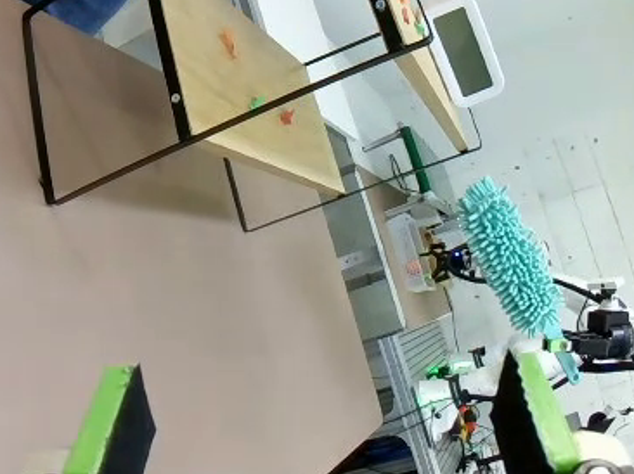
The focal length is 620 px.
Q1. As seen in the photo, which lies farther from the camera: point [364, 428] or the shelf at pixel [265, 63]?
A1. point [364, 428]

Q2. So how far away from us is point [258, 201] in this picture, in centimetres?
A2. 98.7

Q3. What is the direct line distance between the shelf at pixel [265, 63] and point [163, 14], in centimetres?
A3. 23.3

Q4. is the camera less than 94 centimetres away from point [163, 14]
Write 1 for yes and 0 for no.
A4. 1

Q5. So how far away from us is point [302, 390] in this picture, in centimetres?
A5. 89.9

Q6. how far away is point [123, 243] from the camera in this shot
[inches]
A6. 24.3

